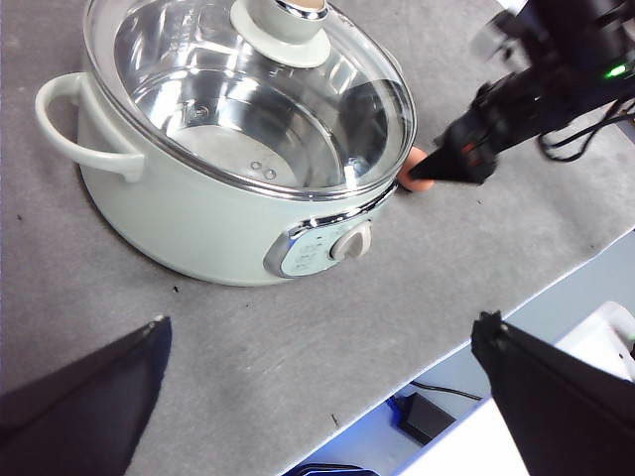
[request] Please tell me whether the lid at <249, 94> or the egg at <418, 184> is farther from the camera. Use a full sentence.
[reply] Out of the lid at <249, 94> and the egg at <418, 184>, the one further from the camera is the egg.
[request] The pot at <199, 208> nearer to the lens than the spot at pixel <220, 353>?
[reply] Yes
[request] What's the range from the camera to the spot at pixel <374, 126>? Use a full sentence.
[reply] From the lens, the spot at pixel <374, 126> is about 38.3 centimetres away.
[request] How much is the distance from the pot at <199, 208> to the egg at <418, 184>? Use a full sentence.
[reply] The vector from the pot at <199, 208> to the egg at <418, 184> has a length of 30.5 centimetres.
[request] dist the spot at pixel <281, 416> to the lid at <249, 94>? Use a full sentence.
[reply] distance from the spot at pixel <281, 416> to the lid at <249, 94> is roughly 28.8 centimetres
[request] Guess how far the spot at pixel <317, 124> is from the lens. Use a full sentence.
[reply] The z-distance from the camera to the spot at pixel <317, 124> is 43.8 centimetres.
[request] Estimate depth: the spot at pixel <465, 194>. Use a full sentence.
[reply] The spot at pixel <465, 194> is at a depth of 57.0 centimetres.
